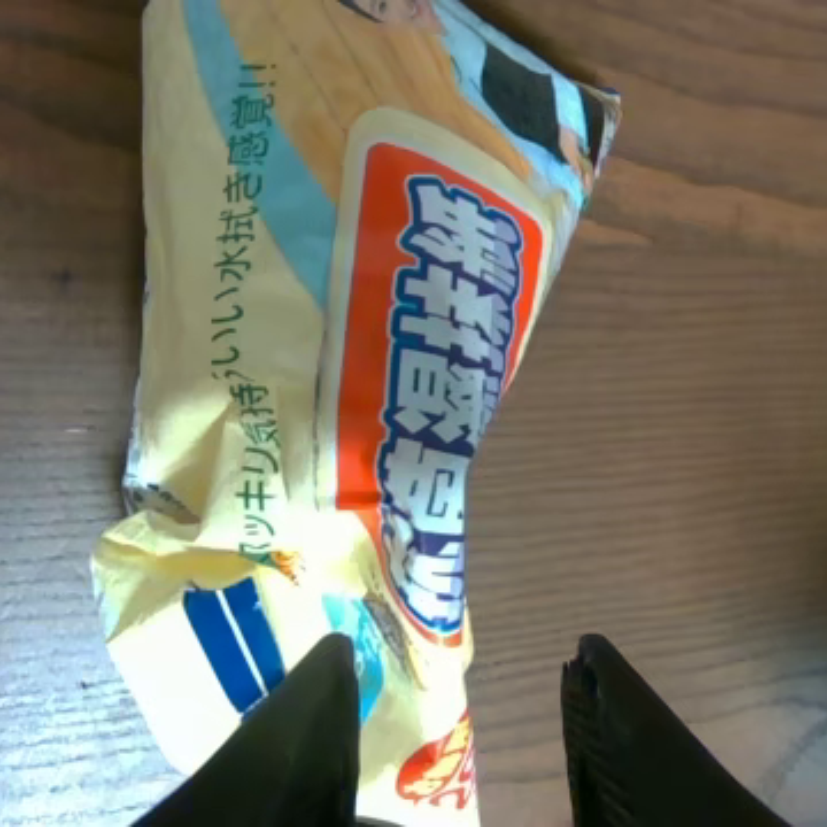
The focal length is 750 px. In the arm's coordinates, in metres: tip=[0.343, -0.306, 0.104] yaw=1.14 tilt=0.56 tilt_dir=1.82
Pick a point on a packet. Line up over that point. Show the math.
Packet: at (375, 148)
Spot straight below the gripper: (350, 582)
Error right in the image ≈ 0.006 m
Error up in the image ≈ 0.075 m
Image right, in the arm's axes = (cos(yaw), sin(yaw)) = (cos(1.14), sin(1.14)) = (0.418, 0.909)
Image up, in the arm's axes = (-sin(yaw), cos(yaw)) = (-0.909, 0.418)
Move = error right × image right + error up × image up = 0.006 × (0.418, 0.909) + 0.075 × (-0.909, 0.418) = (-0.066, 0.037) m
Target = tip + move = (0.343, -0.306) + (-0.066, 0.037) = (0.277, -0.269) m
Distance to move = √((-0.066)² + 0.037²) = 0.076 m
Lined up to begin with (within 0.02 m)? 0.076 ≥ 0.02, so no
